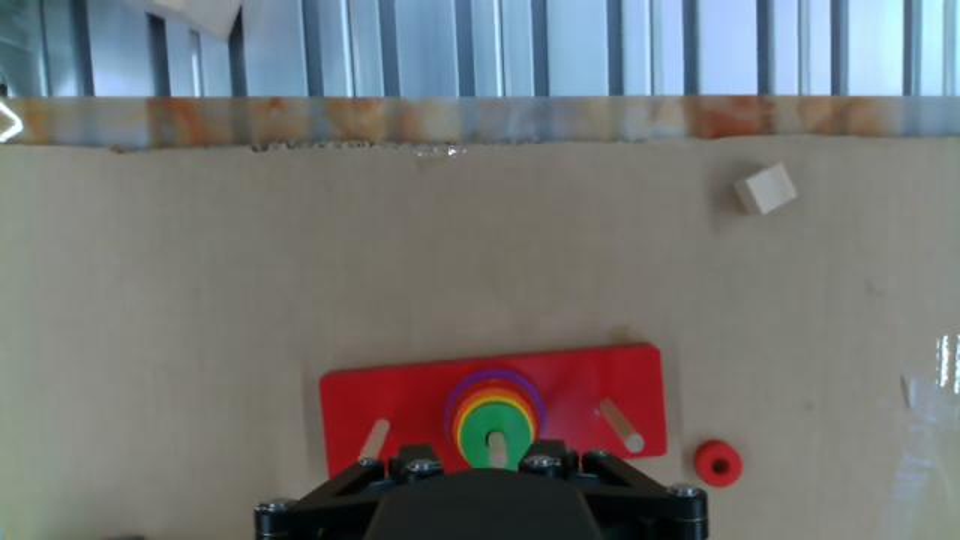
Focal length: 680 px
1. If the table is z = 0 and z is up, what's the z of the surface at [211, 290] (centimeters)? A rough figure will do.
0
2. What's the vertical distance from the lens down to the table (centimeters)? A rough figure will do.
36
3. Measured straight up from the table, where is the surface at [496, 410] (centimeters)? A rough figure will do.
5
